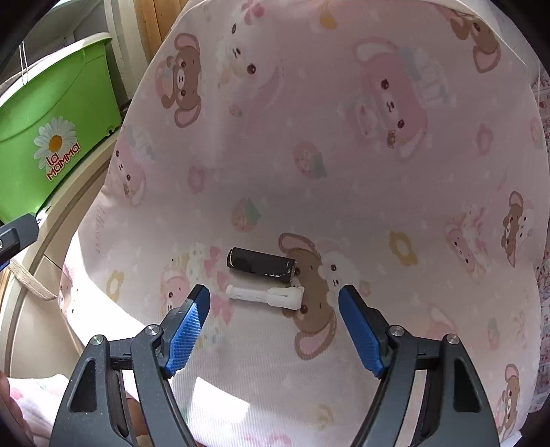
**Question:** Depth order question: does the spot at <128, 238> come after the pink bear-print tablecloth located at <344, 172> going away from the camera? (yes/no)
**Answer:** yes

**Question:** Depth order question: does the spot at <191, 209> come after the black battery-like cylinder located at <261, 265> going away from the camera? (yes/no)
**Answer:** yes

**Question:** Depth order question: does the spot at <352, 62> come after the spot at <94, 241> going away from the camera? (yes/no)
**Answer:** no

**Question:** Depth order question: does the spot at <261, 391> come after the spot at <362, 268> going away from the camera? (yes/no)
**Answer:** no

**Question:** Could you estimate how far the spot at <312, 324> is from the camera? No need to be exact.
**Answer:** It's about 0.13m away.

